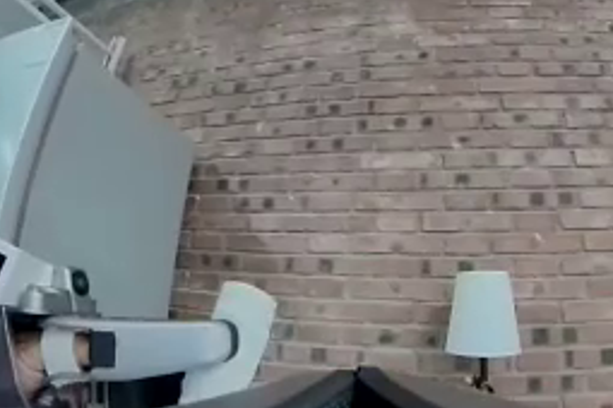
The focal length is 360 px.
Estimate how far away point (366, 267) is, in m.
0.948
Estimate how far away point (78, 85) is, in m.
0.606
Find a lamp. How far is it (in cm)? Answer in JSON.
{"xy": [481, 330], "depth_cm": 69.3}
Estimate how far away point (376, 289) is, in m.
0.927
